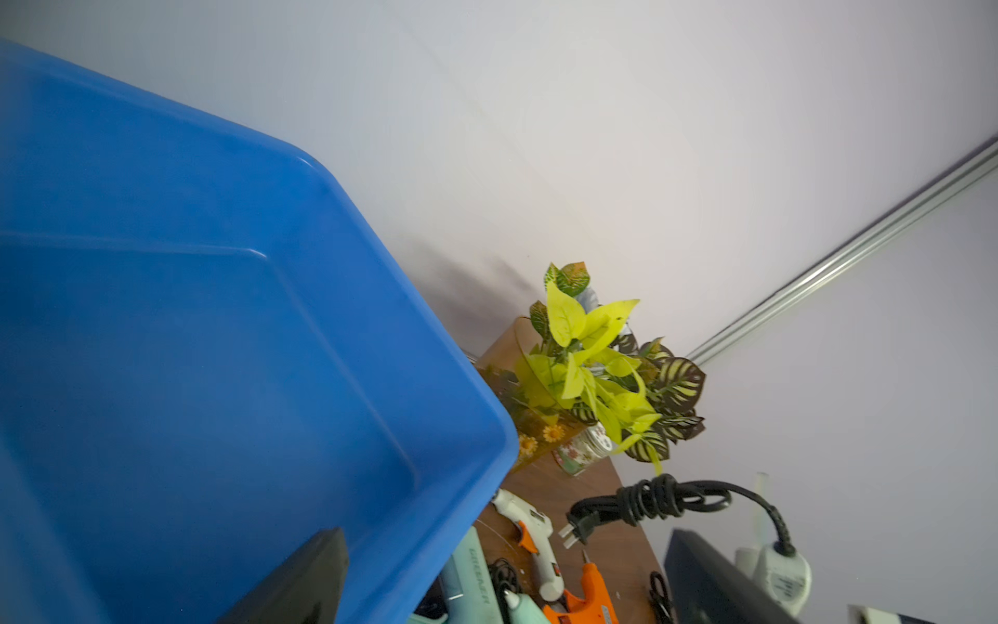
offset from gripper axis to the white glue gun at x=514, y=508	right by 2.0 centimeters / down by 29.8 centimeters
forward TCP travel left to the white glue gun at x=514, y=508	24.8 centimeters
